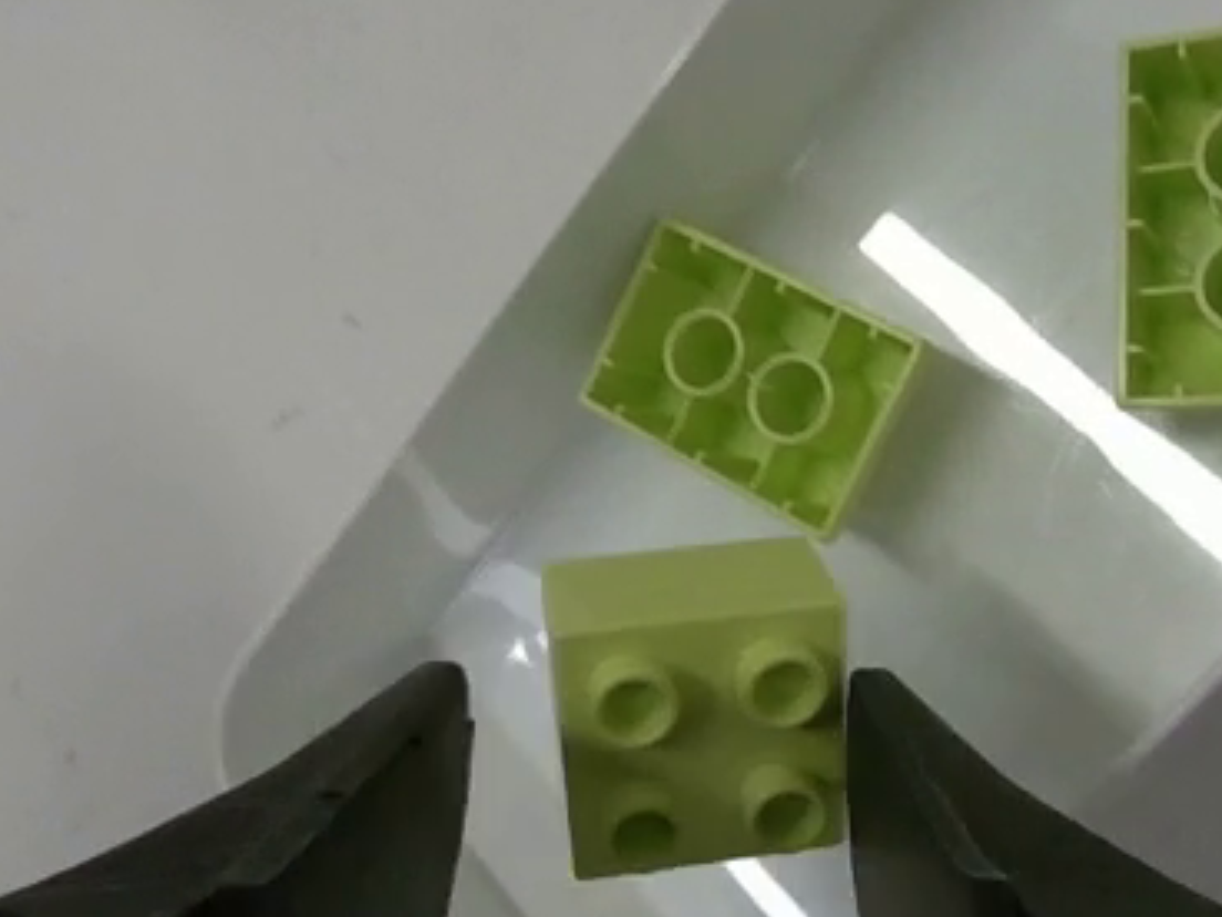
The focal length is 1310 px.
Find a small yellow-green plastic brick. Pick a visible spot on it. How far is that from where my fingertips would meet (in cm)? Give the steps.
Where the fingertips would meet: pixel (651, 696), depth: about 14.9 cm
Small yellow-green plastic brick: pixel (692, 656), depth: about 13.7 cm
Forward = object depth - fingertip depth = 13.7 - 14.9 = -1.2 cm
Right of the fingertips: about 0.5 cm
Down from the fingertips: about -0.6 cm
Total distance = sqrt(forward^2 + right^2 + down^2) = sqrt((-1.2)^2 + 0.5^2 + (-0.6)^2) = 1.4 cm
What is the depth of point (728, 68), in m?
0.182
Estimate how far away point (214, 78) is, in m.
0.280
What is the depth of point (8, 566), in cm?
30.9
